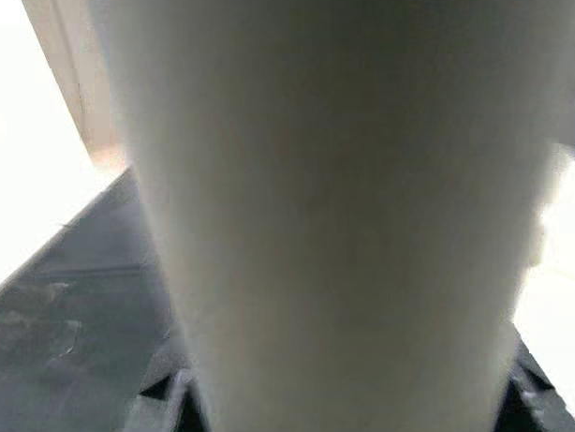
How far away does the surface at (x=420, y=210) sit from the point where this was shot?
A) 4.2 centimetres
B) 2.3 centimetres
A) 4.2 centimetres
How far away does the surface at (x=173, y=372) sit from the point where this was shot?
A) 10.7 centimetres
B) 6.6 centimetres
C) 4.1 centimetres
B) 6.6 centimetres
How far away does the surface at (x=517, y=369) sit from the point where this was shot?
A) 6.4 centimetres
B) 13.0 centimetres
A) 6.4 centimetres
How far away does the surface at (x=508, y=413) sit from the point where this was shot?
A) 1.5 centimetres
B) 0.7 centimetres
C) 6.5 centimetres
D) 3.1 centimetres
C) 6.5 centimetres
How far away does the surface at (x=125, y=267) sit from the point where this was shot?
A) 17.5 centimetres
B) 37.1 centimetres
B) 37.1 centimetres
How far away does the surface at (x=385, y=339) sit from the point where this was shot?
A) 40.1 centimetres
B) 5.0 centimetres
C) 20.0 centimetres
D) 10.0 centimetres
B) 5.0 centimetres
